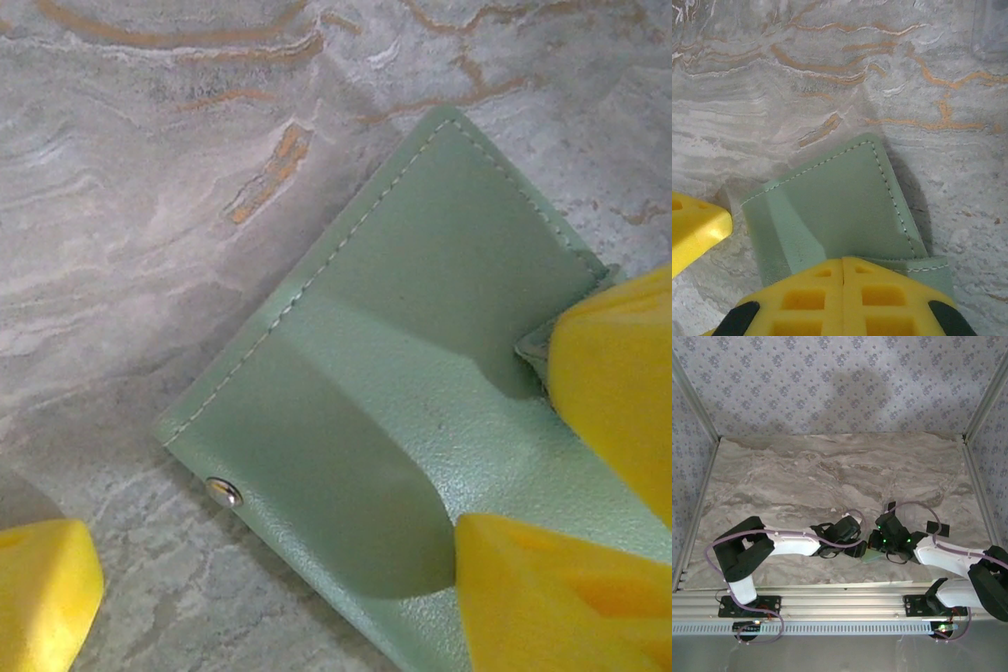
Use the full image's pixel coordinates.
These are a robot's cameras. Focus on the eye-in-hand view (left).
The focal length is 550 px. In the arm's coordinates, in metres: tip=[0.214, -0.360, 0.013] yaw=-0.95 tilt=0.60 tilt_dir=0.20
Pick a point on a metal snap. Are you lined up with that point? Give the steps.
Metal snap: pixel (223, 491)
Spot straight below the gripper: (262, 543)
Error right in the picture ≈ -0.007 m
Error up in the picture ≈ 0.010 m
Picture right, in the arm's axes = (cos(yaw), sin(yaw)) = (cos(-0.95), sin(-0.95)) = (0.582, -0.813)
Picture up, in the arm's axes = (-sin(yaw), cos(yaw)) = (0.813, 0.582)
Move = error right × picture right + error up × picture up = -0.007 × (0.582, -0.813) + 0.010 × (0.813, 0.582) = (0.004, 0.012) m
Goal = tip + move = (0.214, -0.360) + (0.004, 0.012) = (0.218, -0.348) m
Distance to move = √(0.004² + 0.012²) = 0.013 m
Lined up (within 0.02 m)? 0.013 < 0.02, so yes
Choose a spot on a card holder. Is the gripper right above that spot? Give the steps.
Card holder: pixel (388, 421)
Spot straight below the gripper: (262, 543)
Error right in the picture ≈ 0.022 m
Error up in the picture ≈ 0.020 m
Picture right, in the arm's axes = (cos(yaw), sin(yaw)) = (cos(-0.95), sin(-0.95)) = (0.582, -0.813)
Picture up, in the arm's axes = (-sin(yaw), cos(yaw)) = (0.813, 0.582)
Move = error right × picture right + error up × picture up = 0.022 × (0.582, -0.813) + 0.020 × (0.813, 0.582) = (0.029, -0.006) m
Goal = tip + move = (0.214, -0.360) + (0.029, -0.006) = (0.243, -0.366) m
Distance to move = √(0.029² + (-0.006)²) = 0.030 m
Lined up (within 0.02 m)? 0.030 ≥ 0.02, so no
